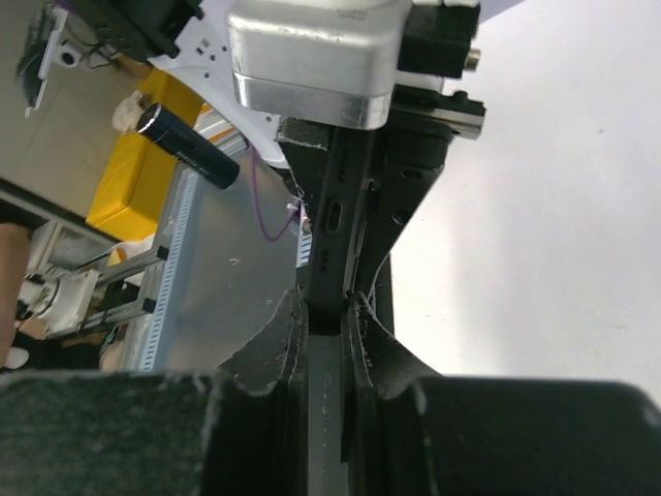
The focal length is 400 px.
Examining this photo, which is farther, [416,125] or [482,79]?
[482,79]

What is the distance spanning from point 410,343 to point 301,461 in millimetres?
405

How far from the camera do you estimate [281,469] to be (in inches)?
2.59

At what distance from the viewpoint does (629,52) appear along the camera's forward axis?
0.474m

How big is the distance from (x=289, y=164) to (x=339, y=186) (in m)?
0.040

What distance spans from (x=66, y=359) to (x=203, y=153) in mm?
600

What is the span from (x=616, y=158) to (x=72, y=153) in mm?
2821

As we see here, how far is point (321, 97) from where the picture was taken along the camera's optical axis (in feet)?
0.332

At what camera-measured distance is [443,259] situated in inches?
19.52

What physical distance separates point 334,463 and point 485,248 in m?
0.304

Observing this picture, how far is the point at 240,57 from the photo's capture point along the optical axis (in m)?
0.099

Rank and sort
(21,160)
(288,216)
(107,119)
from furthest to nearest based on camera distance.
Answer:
(107,119)
(21,160)
(288,216)

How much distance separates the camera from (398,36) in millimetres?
92

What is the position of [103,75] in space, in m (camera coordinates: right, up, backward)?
(-1.531, 1.174, -2.667)

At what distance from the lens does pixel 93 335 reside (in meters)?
0.947

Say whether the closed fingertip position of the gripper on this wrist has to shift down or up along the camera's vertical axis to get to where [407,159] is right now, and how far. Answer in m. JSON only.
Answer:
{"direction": "up", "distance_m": 0.052}

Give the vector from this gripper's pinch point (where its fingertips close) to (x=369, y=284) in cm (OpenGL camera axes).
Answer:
(2.1, 0.0, -6.2)

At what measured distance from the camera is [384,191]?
0.173m

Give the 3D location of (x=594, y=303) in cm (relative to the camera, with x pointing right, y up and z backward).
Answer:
(25.2, -5.0, -38.3)

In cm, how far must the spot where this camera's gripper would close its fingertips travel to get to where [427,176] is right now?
6.2

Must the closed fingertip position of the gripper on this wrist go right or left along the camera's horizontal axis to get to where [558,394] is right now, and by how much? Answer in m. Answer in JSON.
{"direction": "right", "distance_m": 0.020}

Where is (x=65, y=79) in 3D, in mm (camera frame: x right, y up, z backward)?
(-1651, 1066, -2464)

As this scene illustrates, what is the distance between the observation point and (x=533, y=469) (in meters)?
0.029

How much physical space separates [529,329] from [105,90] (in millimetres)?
3069

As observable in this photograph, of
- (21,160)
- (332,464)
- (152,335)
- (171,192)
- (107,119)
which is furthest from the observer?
(107,119)

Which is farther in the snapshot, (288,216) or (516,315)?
(288,216)

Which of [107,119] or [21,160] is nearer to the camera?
[21,160]
